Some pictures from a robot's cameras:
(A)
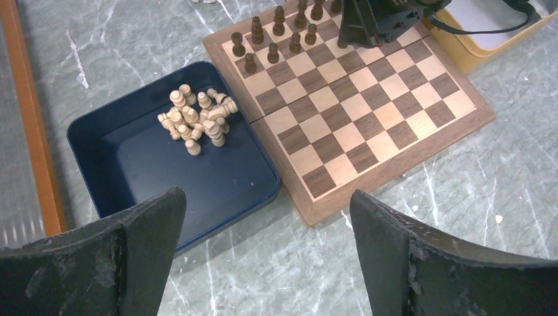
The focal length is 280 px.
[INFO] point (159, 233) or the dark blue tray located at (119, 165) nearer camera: point (159, 233)
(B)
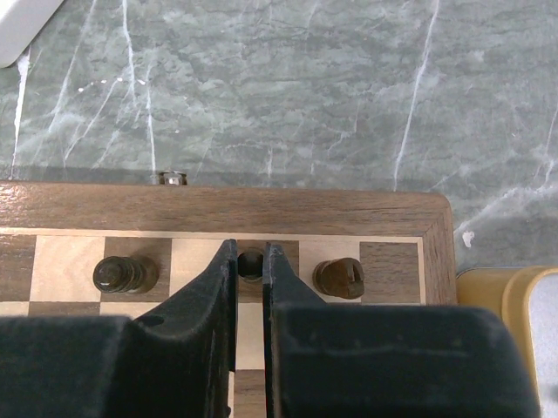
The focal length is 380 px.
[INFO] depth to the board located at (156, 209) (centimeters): 18.0
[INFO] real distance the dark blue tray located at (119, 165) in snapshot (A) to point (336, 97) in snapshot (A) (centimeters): 29.1
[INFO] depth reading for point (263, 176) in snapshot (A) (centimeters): 35.7
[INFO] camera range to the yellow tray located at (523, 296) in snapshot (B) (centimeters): 16.7
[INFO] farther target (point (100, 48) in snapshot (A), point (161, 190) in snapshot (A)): point (100, 48) in snapshot (A)
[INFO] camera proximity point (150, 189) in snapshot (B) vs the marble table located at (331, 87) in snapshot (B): point (150, 189) in snapshot (B)
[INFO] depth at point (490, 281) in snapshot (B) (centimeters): 19.1
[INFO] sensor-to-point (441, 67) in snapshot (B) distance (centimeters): 24.3
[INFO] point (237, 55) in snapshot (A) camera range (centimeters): 37.7
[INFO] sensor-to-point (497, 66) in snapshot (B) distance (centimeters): 24.9
